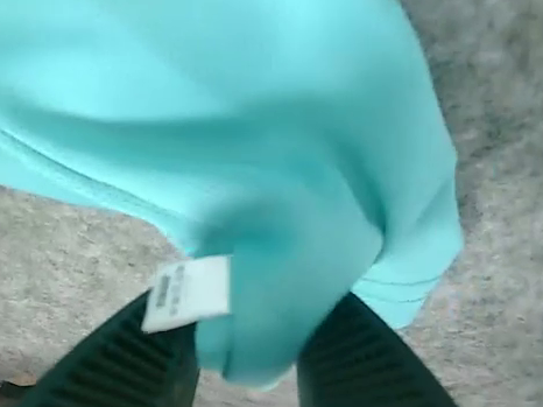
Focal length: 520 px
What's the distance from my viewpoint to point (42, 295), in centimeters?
Estimated at 19.6 centimeters.

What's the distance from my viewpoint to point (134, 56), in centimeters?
Estimated at 11.0 centimeters.

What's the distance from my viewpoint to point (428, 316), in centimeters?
Estimated at 17.4 centimeters.

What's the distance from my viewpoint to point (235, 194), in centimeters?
Estimated at 12.2 centimeters.

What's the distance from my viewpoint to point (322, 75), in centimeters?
Estimated at 10.6 centimeters.

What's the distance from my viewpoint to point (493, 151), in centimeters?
Estimated at 12.4 centimeters.

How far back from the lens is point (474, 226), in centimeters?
Maybe 14.2 centimeters.

